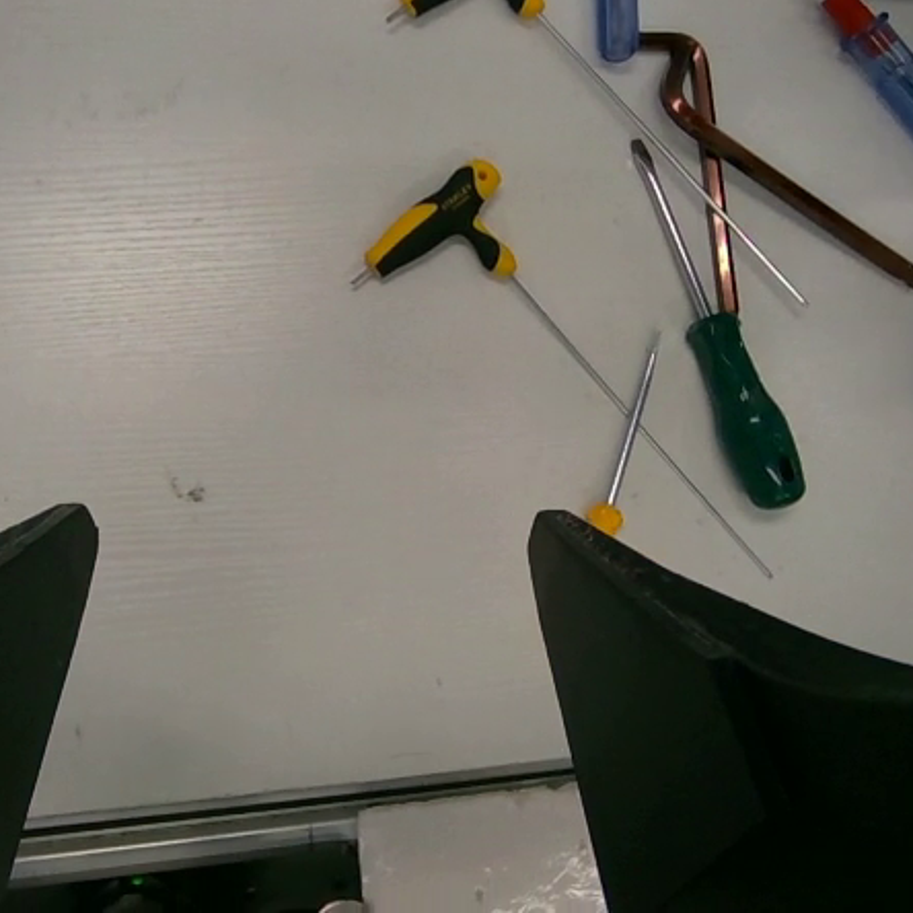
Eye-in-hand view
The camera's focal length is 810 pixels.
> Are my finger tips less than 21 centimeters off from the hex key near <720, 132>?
no
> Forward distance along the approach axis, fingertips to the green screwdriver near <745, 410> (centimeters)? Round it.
About 17 centimeters.
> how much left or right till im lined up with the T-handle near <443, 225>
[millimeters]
About 52 millimeters right, I think.
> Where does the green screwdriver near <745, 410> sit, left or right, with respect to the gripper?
Right for the green screwdriver near <745, 410>.
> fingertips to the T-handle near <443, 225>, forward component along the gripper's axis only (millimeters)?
Roughly 235 millimeters ahead of the tips.
